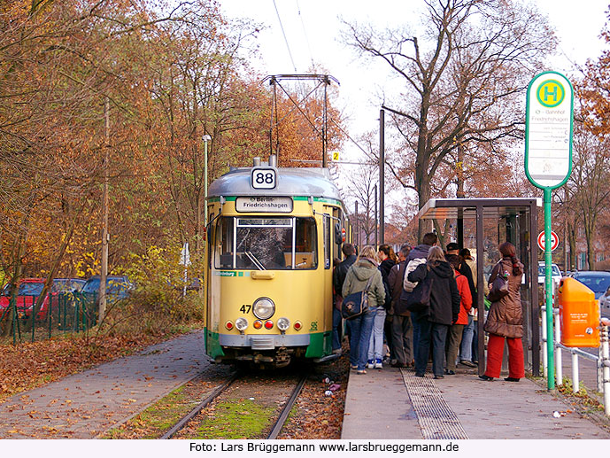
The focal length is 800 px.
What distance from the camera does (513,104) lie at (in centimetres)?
2940

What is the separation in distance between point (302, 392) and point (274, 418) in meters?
2.22

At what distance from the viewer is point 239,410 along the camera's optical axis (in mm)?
10321

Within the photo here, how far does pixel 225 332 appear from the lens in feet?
39.7

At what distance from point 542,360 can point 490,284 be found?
172 cm

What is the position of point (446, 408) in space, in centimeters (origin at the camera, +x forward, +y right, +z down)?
(897, 159, 202)

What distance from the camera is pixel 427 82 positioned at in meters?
30.9

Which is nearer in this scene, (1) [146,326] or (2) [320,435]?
(2) [320,435]

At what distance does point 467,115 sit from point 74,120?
19.0 m

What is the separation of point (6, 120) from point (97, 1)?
376 centimetres

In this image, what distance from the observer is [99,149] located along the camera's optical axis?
700 inches

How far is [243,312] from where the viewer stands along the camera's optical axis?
12.1 metres

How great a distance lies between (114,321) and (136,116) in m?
5.65

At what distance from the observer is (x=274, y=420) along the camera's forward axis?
379 inches

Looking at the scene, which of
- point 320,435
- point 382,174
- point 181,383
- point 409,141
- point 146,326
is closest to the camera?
point 320,435

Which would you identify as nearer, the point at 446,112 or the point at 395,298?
the point at 395,298

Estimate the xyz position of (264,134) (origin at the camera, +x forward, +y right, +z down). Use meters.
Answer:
(44.80, -2.28, -5.31)

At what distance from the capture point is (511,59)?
28899 mm

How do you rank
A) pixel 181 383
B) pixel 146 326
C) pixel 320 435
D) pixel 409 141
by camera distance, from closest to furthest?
pixel 320 435 < pixel 181 383 < pixel 146 326 < pixel 409 141

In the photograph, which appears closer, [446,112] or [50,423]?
[50,423]

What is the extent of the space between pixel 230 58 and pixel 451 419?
89.6ft

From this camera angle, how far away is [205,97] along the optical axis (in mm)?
35011

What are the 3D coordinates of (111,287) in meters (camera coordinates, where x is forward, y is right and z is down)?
(24.17, -5.86, 1.76)
